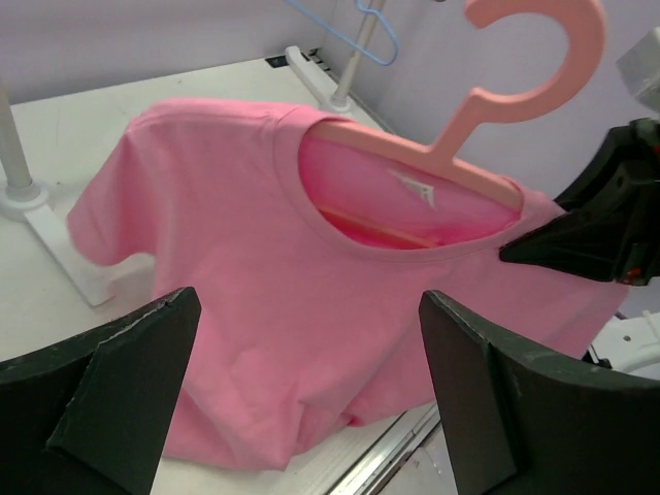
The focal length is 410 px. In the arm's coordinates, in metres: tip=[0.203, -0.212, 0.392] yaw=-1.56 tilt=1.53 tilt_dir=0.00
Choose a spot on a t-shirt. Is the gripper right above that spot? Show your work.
T-shirt: pixel (307, 350)
Spot straight below the gripper: (210, 461)
Offset right in the picture ~ 0.068 m
Offset up in the picture ~ 0.083 m
Picture right, in the arm's axes = (cos(yaw), sin(yaw)) = (cos(-1.56), sin(-1.56)) = (0.011, -1.000)
Picture up, in the arm's axes = (-sin(yaw), cos(yaw)) = (1.000, 0.011)
Move = offset right * picture right + offset up * picture up = 0.068 * (0.011, -1.000) + 0.083 * (1.000, 0.011) = (0.084, -0.067) m
New position = tip + move = (0.203, -0.212) + (0.084, -0.067) = (0.287, -0.279) m
Length of the move = sqrt(0.084**2 + (-0.067)**2) = 0.107 m
Lined up (within 0.02 m)? 0.107 >= 0.02, so no
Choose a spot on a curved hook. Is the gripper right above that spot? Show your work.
Curved hook: pixel (581, 18)
Spot straight below the gripper: (210, 461)
Offset right in the picture ~ 0.104 m
Offset up in the picture ~ 0.122 m
Picture right, in the arm's axes = (cos(yaw), sin(yaw)) = (cos(-1.56), sin(-1.56)) = (0.011, -1.000)
Picture up, in the arm's axes = (-sin(yaw), cos(yaw)) = (1.000, 0.011)
Move = offset right * picture right + offset up * picture up = 0.104 * (0.011, -1.000) + 0.122 * (1.000, 0.011) = (0.123, -0.103) m
New position = tip + move = (0.203, -0.212) + (0.123, -0.103) = (0.326, -0.315) m
Length of the move = sqrt(0.123**2 + (-0.103)**2) = 0.160 m
Lined up (within 0.02 m)? 0.160 >= 0.02, so no
